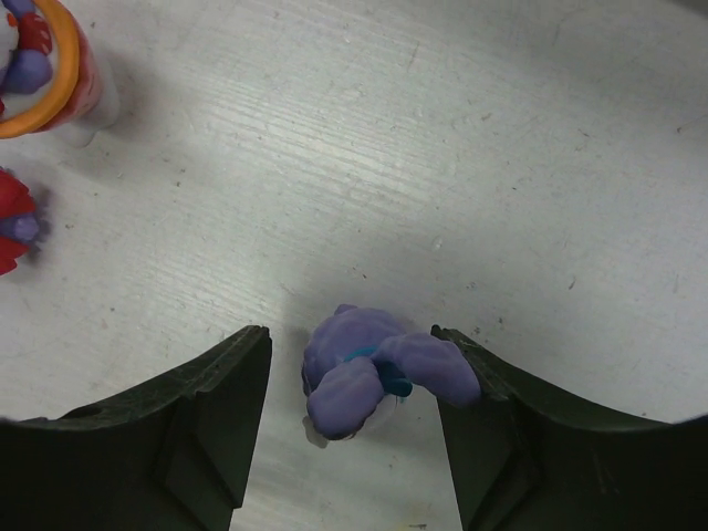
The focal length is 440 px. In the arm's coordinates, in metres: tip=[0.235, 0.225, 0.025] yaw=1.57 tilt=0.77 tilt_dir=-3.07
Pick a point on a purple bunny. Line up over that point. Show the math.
Purple bunny: at (362, 358)
Going straight down, the gripper lands at: (343, 318)
Offset right in the picture ≈ 0.008 m
Offset up in the picture ≈ -0.001 m
Picture right, in the arm's axes = (cos(yaw), sin(yaw)) = (cos(1.57), sin(1.57)) = (0.001, 1.000)
Picture up, in the arm's axes = (-sin(yaw), cos(yaw)) = (-1.000, 0.001)
Move = offset right × picture right + offset up × picture up = 0.008 × (0.001, 1.000) + (-0.001) × (-1.000, 0.001) = (0.001, 0.008) m
Goal = tip + move = (0.235, 0.225) + (0.001, 0.008) = (0.236, 0.233) m
Distance to move = √(0.001² + 0.008²) = 0.008 m
Lined up already (within 0.02 m)? 0.008 < 0.02, so yes
